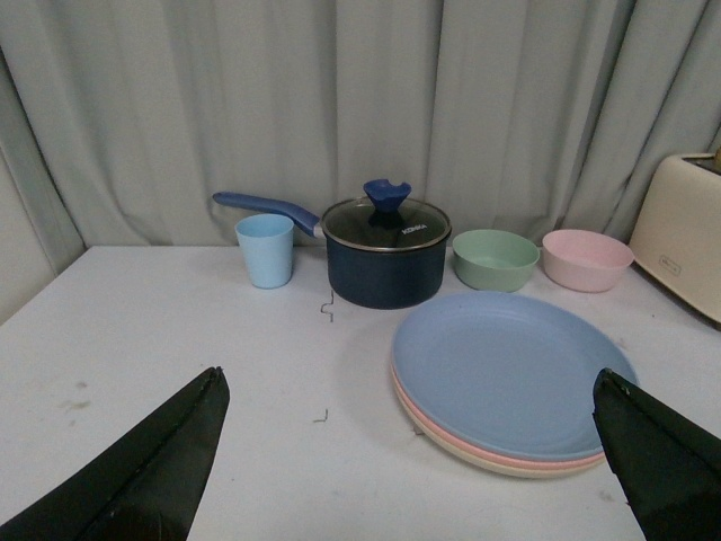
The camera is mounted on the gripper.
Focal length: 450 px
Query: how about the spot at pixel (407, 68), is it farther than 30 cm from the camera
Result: Yes
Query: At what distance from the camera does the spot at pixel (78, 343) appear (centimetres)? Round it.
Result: Roughly 52 cm.
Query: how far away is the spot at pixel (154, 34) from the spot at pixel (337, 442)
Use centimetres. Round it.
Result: roughly 50 cm
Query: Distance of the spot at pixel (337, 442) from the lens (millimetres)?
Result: The spot at pixel (337, 442) sits about 399 mm away.
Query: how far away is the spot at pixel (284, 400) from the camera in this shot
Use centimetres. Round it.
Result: That's 44 cm.
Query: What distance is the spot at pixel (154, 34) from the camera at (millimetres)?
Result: It's about 522 mm away.
